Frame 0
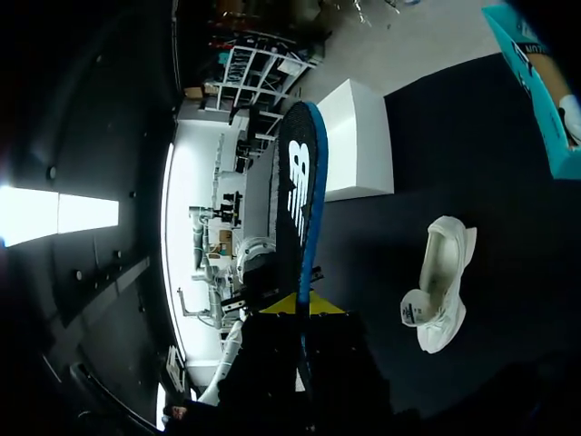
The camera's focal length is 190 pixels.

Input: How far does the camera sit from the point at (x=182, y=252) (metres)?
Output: 3.96 m
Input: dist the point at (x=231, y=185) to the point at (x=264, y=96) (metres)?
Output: 2.38 m
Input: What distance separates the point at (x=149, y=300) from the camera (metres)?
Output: 3.49 m
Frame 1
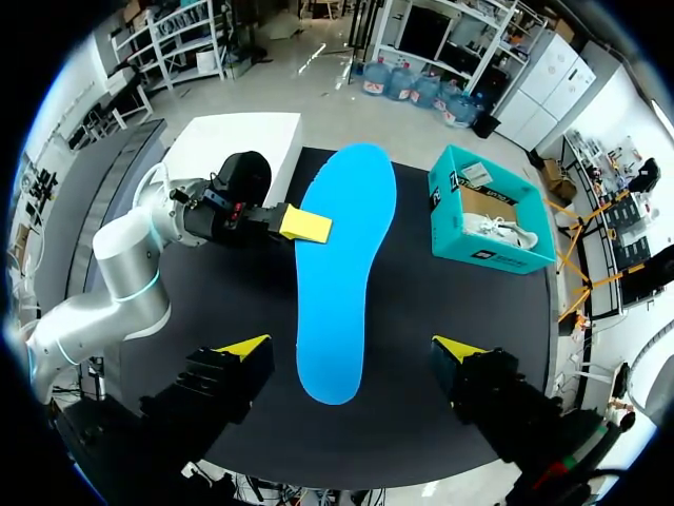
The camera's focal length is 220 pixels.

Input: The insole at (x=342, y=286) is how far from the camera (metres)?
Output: 0.18 m
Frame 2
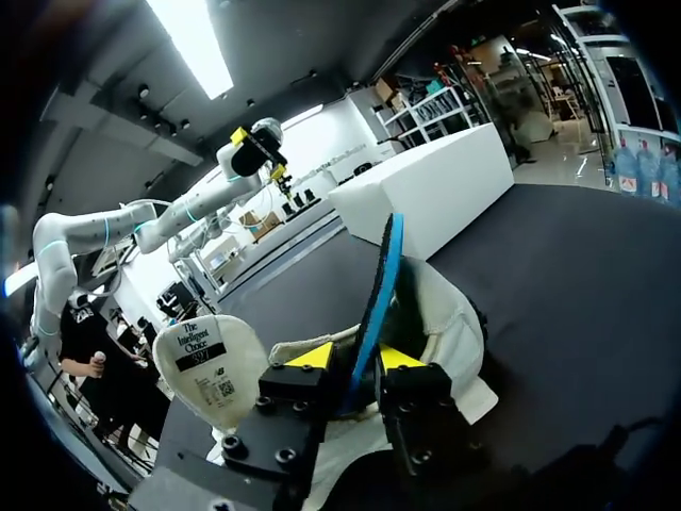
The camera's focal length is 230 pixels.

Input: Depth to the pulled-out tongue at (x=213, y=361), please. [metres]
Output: 0.11 m
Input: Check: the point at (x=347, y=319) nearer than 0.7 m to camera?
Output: yes
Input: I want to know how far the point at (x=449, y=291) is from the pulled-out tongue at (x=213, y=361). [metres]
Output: 0.15 m
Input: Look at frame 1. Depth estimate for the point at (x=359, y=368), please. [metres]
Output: 0.17 m
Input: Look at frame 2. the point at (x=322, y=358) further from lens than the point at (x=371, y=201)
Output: no
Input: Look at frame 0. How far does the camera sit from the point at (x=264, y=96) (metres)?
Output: 3.89 m
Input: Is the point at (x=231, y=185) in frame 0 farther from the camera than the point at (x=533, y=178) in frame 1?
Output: yes
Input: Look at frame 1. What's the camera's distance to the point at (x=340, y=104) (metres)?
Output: 1.83 m
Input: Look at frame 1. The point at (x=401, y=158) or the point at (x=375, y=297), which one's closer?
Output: the point at (x=375, y=297)
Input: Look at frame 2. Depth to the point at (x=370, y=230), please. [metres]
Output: 0.47 m
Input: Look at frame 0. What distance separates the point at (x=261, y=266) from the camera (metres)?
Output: 0.25 m
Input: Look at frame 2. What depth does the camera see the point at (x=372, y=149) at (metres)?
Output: 4.48 m
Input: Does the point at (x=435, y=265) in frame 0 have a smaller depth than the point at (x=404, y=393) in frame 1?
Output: yes
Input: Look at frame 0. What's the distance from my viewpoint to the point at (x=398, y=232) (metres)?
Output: 0.44 m
